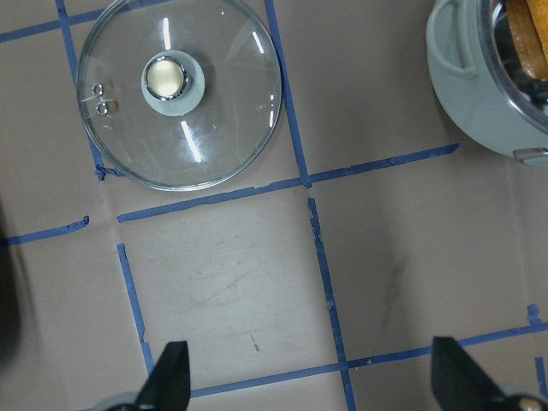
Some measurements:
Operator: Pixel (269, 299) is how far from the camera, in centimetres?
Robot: Approx. 49.0cm
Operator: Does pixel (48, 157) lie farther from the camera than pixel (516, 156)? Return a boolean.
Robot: True
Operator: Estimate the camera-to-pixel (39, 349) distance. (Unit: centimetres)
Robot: Approx. 50.4cm
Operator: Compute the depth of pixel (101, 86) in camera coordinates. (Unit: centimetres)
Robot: Approx. 46.3cm
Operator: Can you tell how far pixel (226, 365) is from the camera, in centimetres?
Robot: Approx. 50.0cm
